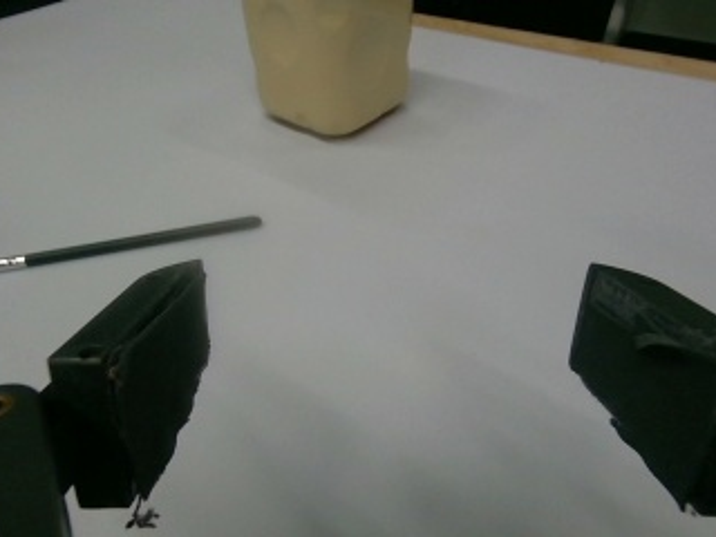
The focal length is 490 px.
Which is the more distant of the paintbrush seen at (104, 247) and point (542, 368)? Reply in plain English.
Of the paintbrush seen at (104, 247) and point (542, 368), the more remote from the camera is the paintbrush seen at (104, 247).

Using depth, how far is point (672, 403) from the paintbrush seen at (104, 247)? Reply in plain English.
The paintbrush seen at (104, 247) lies at a distance from point (672, 403) of about 23.8cm.

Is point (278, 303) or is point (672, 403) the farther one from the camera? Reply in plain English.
Between point (278, 303) and point (672, 403), the greater distance from the camera belongs to point (278, 303).

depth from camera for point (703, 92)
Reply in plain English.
From the look of it, point (703, 92) is 34.1cm from the camera.

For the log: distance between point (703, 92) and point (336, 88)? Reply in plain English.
The estimated distance from point (336, 88) to point (703, 92) is 25.8cm.

